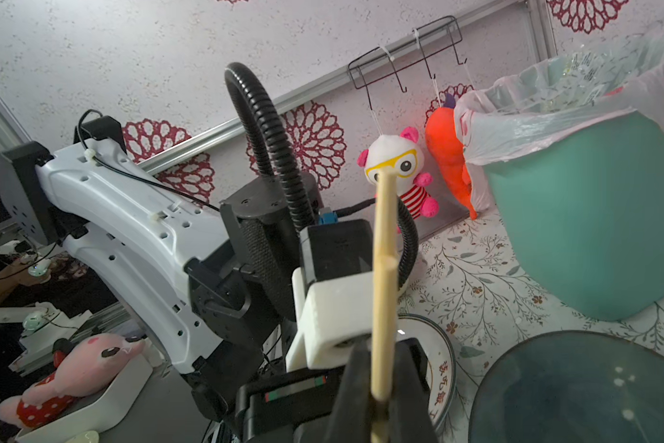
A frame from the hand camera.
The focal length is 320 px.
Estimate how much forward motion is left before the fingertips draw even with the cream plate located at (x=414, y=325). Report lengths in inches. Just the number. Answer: 10.9
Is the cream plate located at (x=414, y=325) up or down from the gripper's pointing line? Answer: down
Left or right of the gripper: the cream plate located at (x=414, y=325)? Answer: right
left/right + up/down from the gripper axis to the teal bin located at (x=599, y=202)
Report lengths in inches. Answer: right by 8.4, down by 2.8
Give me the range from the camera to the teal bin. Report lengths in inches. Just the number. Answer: 12.4
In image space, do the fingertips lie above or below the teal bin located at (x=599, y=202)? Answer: below
